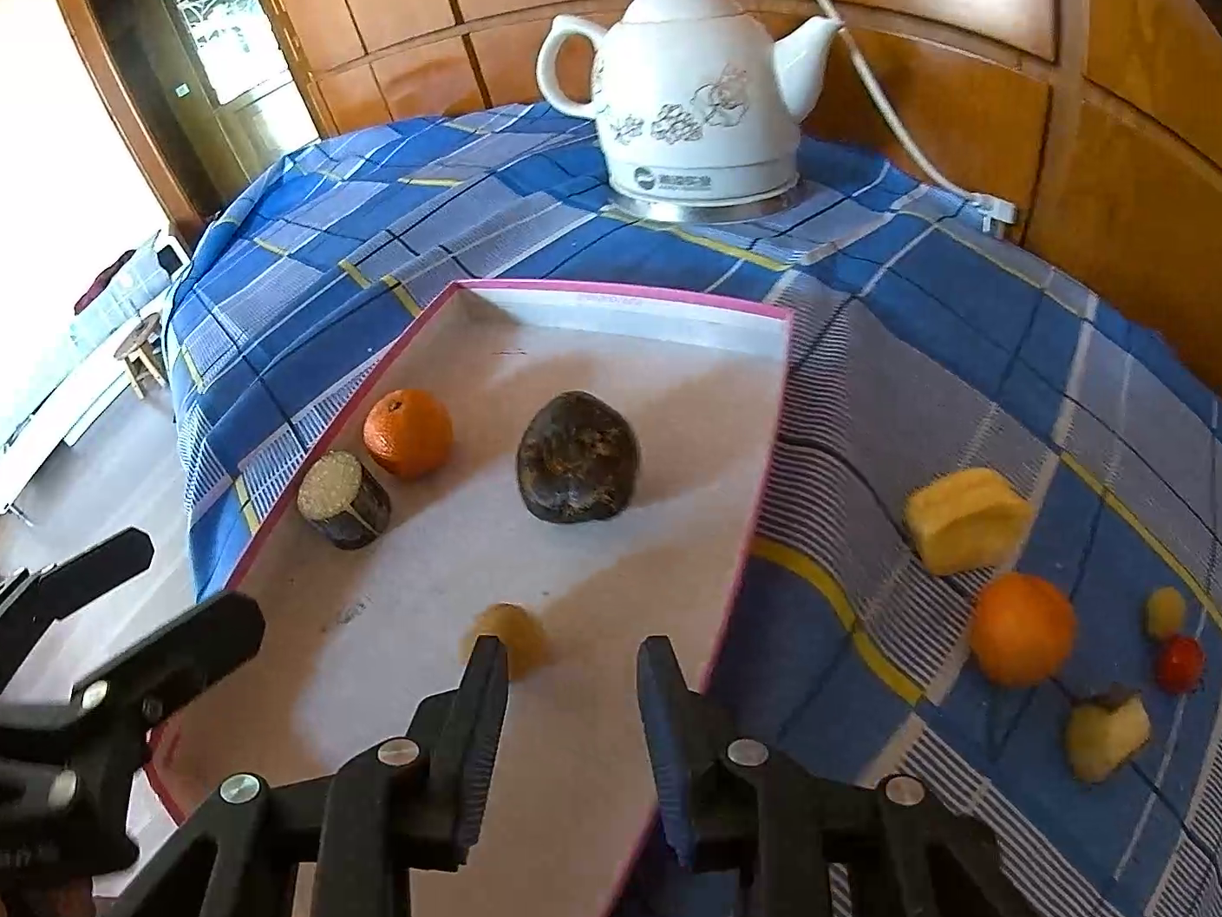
Q: Is the dark hairy fruit at 580,453 too wide relative to a 1 in gripper opening? Yes or no?
A: Yes.
Q: Given the yellow fruit chunk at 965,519, is the dark hairy fruit at 580,453 left or right of it in the image?
A: left
